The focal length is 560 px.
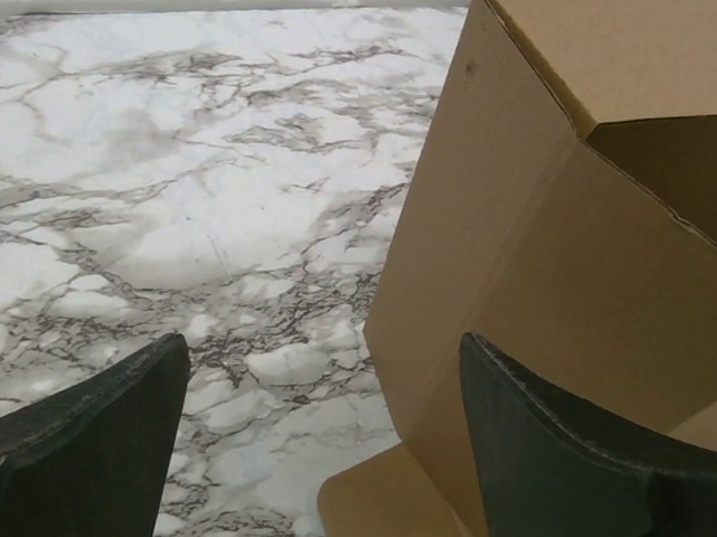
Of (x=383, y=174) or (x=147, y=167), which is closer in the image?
(x=147, y=167)

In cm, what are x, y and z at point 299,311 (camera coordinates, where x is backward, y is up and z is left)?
(-29.7, -2.3, 3.1)

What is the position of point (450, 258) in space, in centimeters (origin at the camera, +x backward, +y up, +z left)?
(-19.6, 0.4, -3.2)

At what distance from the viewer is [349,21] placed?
1.664 feet

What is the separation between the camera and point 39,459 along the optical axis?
0.08m

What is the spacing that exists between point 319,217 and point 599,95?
224 mm

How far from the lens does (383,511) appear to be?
239 mm

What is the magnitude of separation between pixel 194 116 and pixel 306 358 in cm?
19.8

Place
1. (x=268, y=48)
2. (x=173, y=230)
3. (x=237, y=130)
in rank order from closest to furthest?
1. (x=173, y=230)
2. (x=237, y=130)
3. (x=268, y=48)

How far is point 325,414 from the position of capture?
0.26 meters

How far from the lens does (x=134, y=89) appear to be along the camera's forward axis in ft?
1.26

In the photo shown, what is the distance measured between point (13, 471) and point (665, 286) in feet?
0.41

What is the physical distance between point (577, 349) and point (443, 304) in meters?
0.06

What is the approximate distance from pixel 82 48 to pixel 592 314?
40.5 centimetres

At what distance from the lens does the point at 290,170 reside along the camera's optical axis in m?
0.36

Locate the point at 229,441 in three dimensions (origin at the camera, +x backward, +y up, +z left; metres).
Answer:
(-0.246, -0.076, 0.057)

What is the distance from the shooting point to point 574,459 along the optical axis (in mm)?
76

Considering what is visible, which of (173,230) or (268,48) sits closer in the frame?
(173,230)

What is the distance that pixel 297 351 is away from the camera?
282 mm

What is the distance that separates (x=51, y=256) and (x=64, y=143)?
90 mm

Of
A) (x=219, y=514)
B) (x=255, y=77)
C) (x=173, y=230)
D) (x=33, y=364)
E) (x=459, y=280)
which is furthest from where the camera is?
(x=255, y=77)

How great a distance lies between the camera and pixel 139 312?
10.91 inches

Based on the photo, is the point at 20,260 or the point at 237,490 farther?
the point at 20,260
